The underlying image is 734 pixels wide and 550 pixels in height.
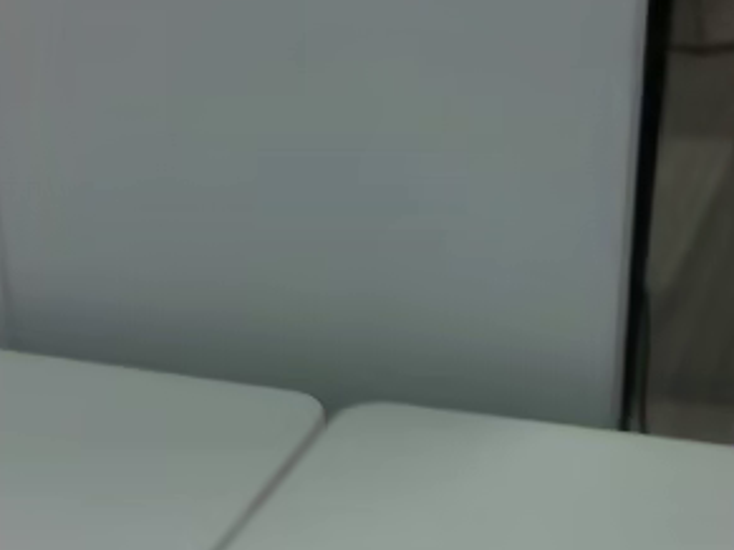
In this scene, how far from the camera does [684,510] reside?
0.754 metres

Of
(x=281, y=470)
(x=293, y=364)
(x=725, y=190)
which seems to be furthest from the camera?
(x=725, y=190)

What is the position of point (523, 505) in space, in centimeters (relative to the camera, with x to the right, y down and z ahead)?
(7.7, 11.5, 76.4)

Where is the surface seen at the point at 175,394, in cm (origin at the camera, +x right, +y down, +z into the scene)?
(-11.2, 7.0, 89.3)

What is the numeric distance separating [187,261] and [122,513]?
0.683 ft

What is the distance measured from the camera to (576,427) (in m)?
0.901

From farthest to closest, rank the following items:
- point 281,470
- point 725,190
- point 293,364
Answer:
point 725,190, point 293,364, point 281,470

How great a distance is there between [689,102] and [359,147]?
9.421ft

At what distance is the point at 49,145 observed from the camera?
36.54 inches

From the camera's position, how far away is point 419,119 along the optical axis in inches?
33.82

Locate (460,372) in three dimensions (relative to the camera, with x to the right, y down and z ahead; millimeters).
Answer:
(55, 57, 908)

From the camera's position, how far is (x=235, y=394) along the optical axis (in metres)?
0.890

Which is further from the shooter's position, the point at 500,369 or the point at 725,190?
the point at 725,190

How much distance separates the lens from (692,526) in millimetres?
741

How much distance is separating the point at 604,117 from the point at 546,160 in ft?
0.125

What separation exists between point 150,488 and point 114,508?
0.084 feet

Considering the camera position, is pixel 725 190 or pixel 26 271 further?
pixel 725 190

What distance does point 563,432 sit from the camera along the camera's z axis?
0.832m

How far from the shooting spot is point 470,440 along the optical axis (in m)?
0.828

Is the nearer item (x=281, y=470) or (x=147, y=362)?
(x=281, y=470)

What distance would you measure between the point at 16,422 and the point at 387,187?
251mm

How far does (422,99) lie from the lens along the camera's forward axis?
855 mm

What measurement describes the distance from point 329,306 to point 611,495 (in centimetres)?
22.4
